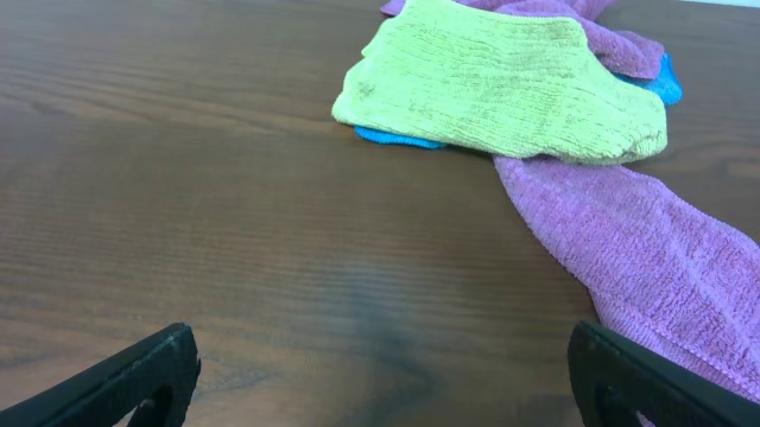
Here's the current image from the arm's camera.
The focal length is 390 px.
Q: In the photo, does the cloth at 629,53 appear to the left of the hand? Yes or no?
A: No
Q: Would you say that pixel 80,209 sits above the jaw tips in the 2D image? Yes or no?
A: Yes.
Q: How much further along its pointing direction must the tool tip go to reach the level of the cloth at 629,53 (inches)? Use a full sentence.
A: In the gripper's forward direction, the gap from the tips to the cloth at 629,53 measures 11 in.
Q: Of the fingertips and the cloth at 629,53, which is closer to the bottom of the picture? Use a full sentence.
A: The fingertips are closer to the bottom edge than the cloth at 629,53.
